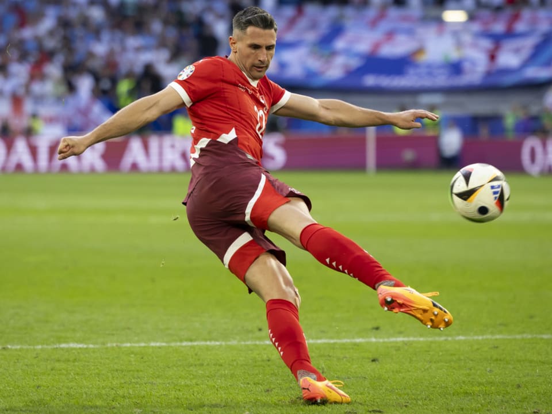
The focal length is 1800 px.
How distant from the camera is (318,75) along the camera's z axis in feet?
211

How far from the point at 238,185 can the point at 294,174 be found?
42.7 meters

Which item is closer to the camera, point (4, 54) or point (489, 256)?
point (489, 256)

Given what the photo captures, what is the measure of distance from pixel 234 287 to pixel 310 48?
164 ft

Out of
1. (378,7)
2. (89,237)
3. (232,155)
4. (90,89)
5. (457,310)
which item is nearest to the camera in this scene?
(232,155)

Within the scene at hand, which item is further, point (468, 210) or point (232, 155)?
point (468, 210)

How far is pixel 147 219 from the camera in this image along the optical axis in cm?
2950

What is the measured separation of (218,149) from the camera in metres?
9.15

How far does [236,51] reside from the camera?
9.23 m

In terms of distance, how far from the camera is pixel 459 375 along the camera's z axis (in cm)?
1005

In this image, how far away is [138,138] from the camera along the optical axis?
54.2m

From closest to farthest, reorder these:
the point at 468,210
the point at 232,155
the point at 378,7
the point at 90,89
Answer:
the point at 232,155 → the point at 468,210 → the point at 90,89 → the point at 378,7

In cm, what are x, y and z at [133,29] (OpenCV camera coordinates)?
(-533, -667, 6756)

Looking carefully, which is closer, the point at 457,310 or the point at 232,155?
the point at 232,155

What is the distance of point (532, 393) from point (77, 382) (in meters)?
2.42

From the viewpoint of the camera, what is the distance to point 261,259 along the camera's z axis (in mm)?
9141

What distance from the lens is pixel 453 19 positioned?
68.8 meters

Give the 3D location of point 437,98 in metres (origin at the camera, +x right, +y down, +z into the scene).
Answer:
(5.82, -3.90, 64.81)

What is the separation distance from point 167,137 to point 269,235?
28.9 m

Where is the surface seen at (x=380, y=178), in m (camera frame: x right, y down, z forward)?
(2.87, -0.78, 49.34)

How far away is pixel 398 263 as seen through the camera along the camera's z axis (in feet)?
65.6

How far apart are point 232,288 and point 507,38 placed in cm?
5130

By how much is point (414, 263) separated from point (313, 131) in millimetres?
45390
